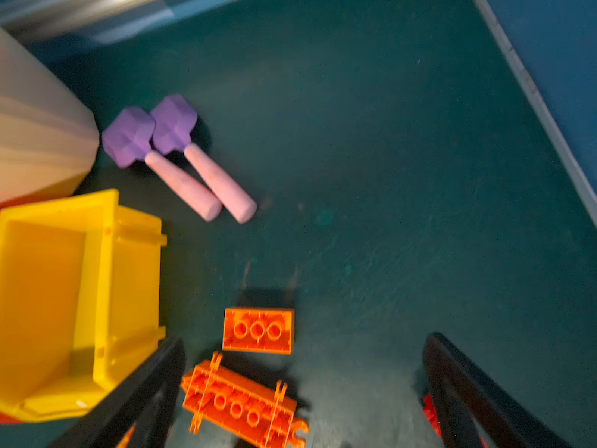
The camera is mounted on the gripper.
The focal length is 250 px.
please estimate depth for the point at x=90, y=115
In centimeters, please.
approx. 32.5 cm
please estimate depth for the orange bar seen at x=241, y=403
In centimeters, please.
approx. 22.7 cm
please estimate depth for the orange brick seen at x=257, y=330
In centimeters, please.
approx. 24.2 cm
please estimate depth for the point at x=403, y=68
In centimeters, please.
approx. 28.9 cm
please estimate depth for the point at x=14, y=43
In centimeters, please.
approx. 22.5 cm
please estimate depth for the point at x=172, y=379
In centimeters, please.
approx. 9.2 cm
